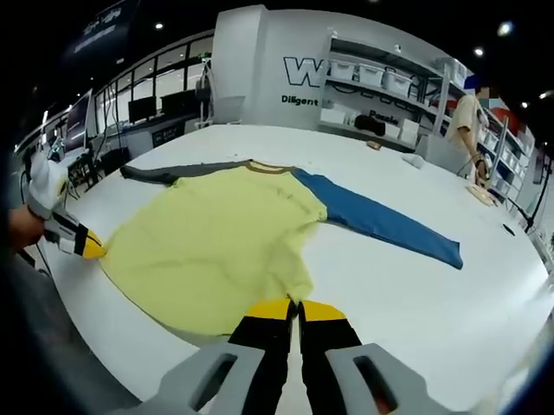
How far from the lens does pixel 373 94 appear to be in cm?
191.4

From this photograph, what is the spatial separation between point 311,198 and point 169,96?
12.606 feet

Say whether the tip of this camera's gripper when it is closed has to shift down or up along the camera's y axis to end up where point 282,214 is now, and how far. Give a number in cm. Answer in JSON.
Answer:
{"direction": "up", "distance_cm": 5.9}

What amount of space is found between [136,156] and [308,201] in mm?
2452

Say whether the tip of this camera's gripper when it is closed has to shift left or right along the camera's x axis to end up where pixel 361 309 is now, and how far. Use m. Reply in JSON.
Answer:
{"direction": "right", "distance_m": 0.072}

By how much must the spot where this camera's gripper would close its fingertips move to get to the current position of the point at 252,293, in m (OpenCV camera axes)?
(-0.049, 0.027, 0.055)

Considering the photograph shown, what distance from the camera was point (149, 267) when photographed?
18.5cm

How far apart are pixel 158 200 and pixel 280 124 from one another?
8.271ft

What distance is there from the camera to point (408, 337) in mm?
139

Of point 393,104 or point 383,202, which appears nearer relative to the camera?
point 383,202

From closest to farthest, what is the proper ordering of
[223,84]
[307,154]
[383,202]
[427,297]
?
[427,297] < [383,202] < [307,154] < [223,84]

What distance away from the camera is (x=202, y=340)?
0.132 m

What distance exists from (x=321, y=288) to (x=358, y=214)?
0.571 feet

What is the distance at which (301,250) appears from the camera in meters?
0.243

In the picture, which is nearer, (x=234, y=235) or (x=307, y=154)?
(x=234, y=235)

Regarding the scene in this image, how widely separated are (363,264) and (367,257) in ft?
0.057

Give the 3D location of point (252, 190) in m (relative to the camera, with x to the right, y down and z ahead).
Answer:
(-0.069, -0.051, 0.347)

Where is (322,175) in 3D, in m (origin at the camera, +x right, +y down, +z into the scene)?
(0.083, -0.099, 0.424)

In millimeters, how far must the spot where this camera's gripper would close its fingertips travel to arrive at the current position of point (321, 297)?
74

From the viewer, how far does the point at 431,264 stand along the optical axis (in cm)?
23.0

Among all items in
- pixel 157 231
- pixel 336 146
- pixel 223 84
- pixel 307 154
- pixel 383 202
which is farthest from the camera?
pixel 223 84

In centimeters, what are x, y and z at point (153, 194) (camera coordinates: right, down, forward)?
(-30.2, -5.2, 32.8)

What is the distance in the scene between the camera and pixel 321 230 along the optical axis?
28.0 cm

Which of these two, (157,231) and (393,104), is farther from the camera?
(393,104)

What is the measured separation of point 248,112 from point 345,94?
136.8 cm

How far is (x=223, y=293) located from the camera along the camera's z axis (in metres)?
0.177

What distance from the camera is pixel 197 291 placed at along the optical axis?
0.172 metres
